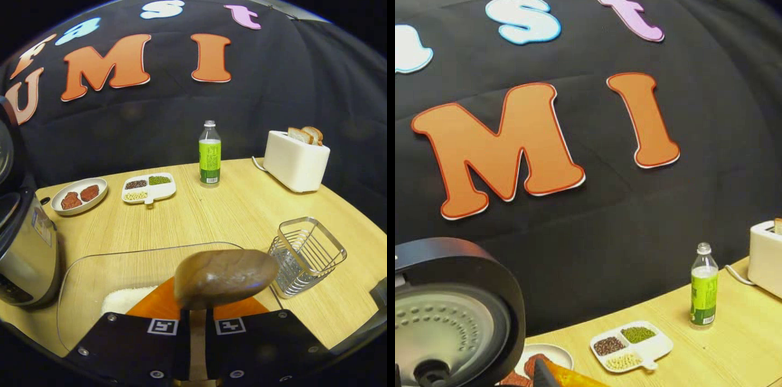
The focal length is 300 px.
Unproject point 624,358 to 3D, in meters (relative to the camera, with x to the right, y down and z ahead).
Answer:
(0.105, 0.349, 0.492)

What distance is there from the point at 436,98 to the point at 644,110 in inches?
20.20

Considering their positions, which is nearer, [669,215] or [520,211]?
[520,211]

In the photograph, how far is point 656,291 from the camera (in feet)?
2.449

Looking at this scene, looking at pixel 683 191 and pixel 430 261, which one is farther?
pixel 683 191

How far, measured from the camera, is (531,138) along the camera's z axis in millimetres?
637

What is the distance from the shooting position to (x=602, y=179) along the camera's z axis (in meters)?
0.693

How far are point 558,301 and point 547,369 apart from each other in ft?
1.952

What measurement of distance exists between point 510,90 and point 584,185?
0.299 meters

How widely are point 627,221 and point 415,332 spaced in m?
0.575

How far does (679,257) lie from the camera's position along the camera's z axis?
2.490 feet

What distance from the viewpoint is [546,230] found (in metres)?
0.655

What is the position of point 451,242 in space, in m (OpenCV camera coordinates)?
(-0.104, 0.042, 0.199)

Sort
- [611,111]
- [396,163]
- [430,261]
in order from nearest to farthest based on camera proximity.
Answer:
[430,261], [396,163], [611,111]

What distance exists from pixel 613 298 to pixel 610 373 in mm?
266

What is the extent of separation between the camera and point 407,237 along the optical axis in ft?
1.877

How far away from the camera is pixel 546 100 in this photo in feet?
2.119

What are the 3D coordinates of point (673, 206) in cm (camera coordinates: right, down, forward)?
(22.7, 2.8, 74.7)

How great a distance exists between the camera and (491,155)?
61.5cm

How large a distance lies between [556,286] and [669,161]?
0.463m

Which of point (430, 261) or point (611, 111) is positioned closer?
point (430, 261)

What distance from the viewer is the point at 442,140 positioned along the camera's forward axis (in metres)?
0.585

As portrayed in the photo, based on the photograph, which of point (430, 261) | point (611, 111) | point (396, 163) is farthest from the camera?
point (611, 111)
